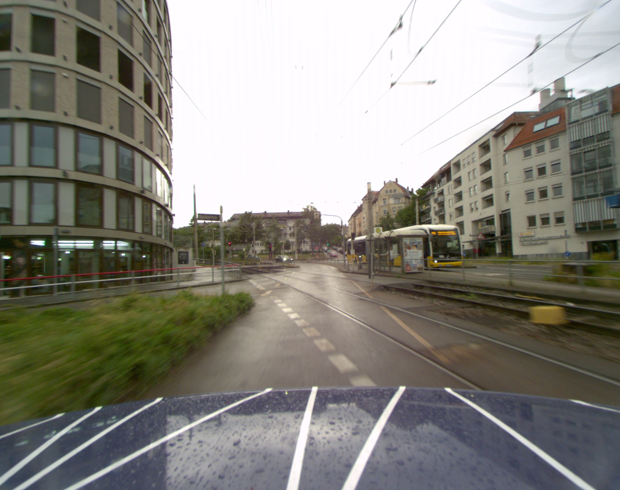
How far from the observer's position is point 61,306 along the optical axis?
32.1 feet

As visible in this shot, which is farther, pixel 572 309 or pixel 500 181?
pixel 500 181

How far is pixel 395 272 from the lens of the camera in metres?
17.9

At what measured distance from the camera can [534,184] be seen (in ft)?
103

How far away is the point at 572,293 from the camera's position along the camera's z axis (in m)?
8.27

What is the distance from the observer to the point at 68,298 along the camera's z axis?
11.7 meters

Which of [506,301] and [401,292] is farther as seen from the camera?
[401,292]

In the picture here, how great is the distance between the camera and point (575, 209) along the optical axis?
27.5 m

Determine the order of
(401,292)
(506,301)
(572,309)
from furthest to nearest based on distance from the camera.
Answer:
(401,292) > (506,301) > (572,309)

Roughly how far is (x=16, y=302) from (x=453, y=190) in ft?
194

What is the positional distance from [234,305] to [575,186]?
38389mm

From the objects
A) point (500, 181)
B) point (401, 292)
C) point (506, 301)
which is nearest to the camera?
point (506, 301)

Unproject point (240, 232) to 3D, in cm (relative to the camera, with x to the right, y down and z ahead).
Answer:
(-1639, -283, 6182)

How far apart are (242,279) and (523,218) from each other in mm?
35040

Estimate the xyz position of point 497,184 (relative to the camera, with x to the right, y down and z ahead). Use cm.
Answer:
(2804, -889, 3844)

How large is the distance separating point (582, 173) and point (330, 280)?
31511 millimetres

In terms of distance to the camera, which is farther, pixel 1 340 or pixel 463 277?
pixel 463 277

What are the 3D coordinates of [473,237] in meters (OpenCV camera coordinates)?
(28.16, -1.26, 44.01)

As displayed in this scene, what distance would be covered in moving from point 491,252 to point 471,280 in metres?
35.7

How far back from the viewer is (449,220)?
52.8 metres

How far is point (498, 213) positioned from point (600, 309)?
1520 inches

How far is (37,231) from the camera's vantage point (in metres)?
12.8

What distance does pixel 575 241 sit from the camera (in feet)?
91.8
